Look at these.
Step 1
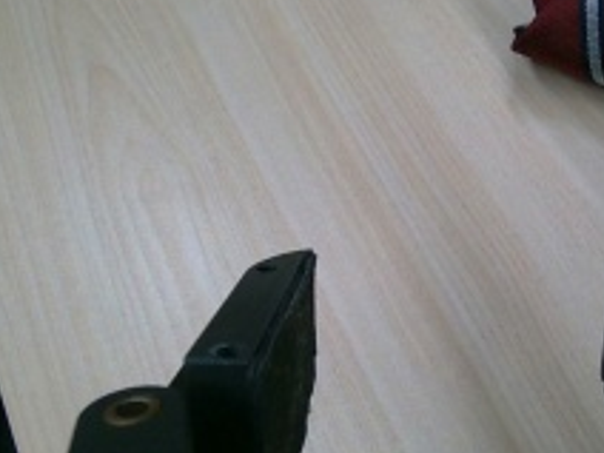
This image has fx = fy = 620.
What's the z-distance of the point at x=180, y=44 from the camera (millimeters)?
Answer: ~234 millimetres.
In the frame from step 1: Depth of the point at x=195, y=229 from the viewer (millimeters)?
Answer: ~208 millimetres.
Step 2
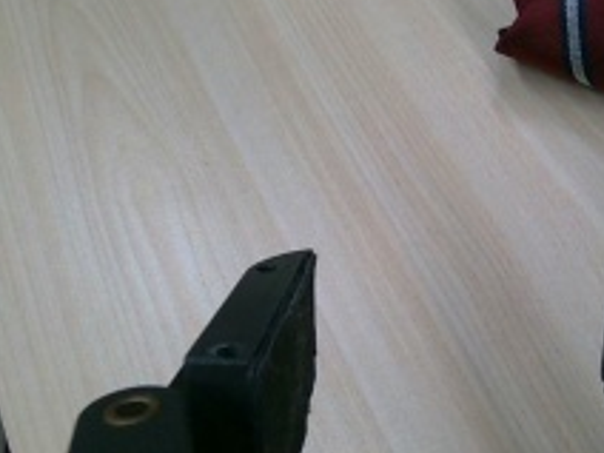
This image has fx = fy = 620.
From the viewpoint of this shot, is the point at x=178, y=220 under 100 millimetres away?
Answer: No.
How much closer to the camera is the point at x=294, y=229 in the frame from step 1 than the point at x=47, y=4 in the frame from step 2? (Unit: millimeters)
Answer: 72 millimetres.
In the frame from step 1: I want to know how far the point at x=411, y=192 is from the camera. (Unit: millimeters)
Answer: ~189 millimetres.
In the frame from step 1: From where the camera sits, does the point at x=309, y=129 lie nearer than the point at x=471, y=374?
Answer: No.
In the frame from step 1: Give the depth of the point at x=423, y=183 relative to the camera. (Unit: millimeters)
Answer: ~188 millimetres.
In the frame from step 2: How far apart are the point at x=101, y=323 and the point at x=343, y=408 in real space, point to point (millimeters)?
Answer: ~86 millimetres.
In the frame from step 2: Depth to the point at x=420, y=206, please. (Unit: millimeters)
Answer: ~187 millimetres.
